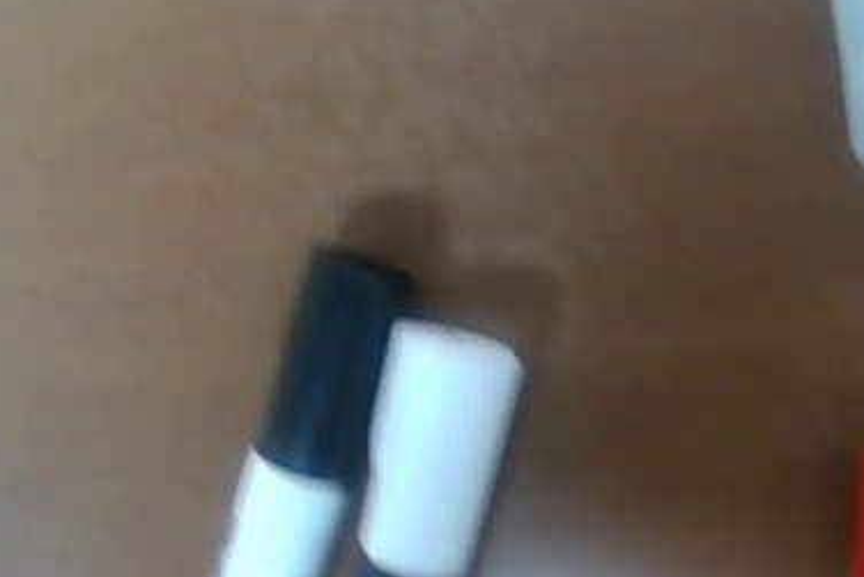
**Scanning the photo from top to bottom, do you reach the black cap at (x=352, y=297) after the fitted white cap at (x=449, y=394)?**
no

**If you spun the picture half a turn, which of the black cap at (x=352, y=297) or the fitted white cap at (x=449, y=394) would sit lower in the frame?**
the black cap

